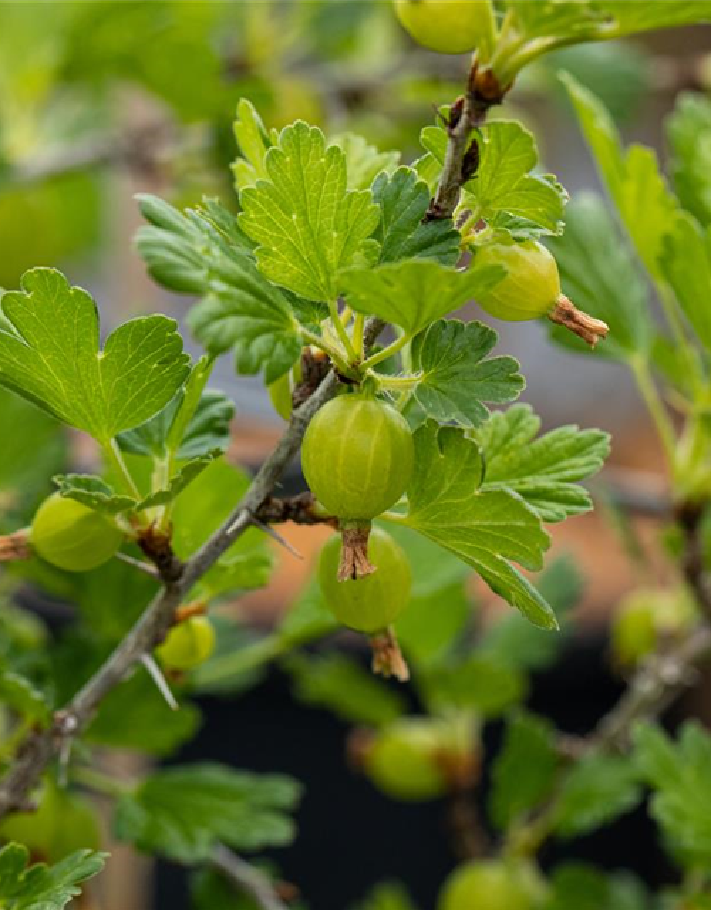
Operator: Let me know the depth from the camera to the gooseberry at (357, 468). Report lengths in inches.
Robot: Around 9 in
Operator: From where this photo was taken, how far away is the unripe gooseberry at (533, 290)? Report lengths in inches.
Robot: Around 9 in
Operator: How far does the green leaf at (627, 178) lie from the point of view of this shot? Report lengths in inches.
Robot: Around 12 in
